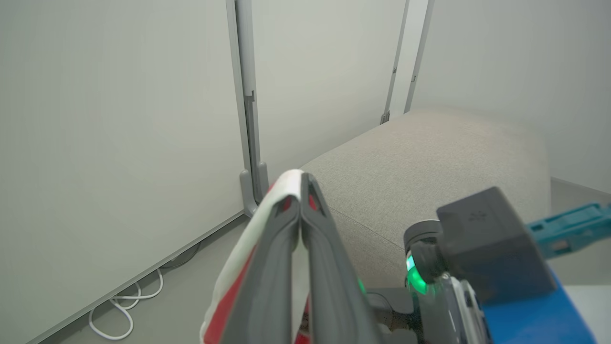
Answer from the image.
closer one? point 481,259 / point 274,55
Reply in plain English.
Looking at point 481,259 and point 274,55, the camera sits closer to point 481,259.

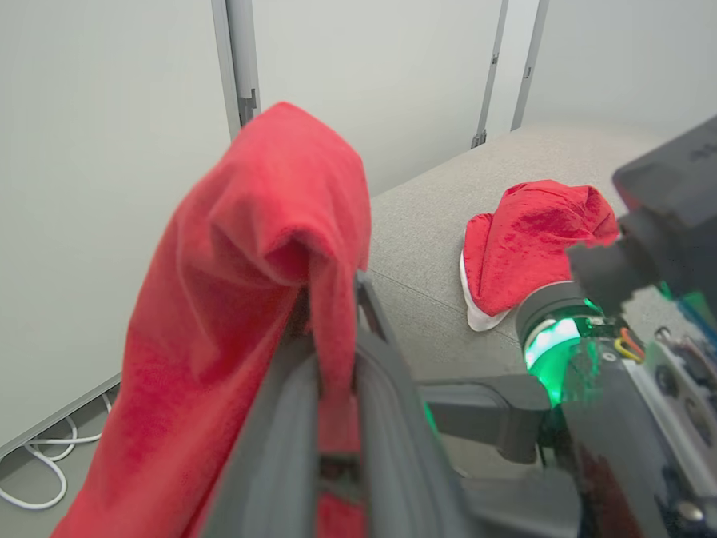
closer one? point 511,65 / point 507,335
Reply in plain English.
Looking at point 511,65 and point 507,335, the camera sits closer to point 507,335.

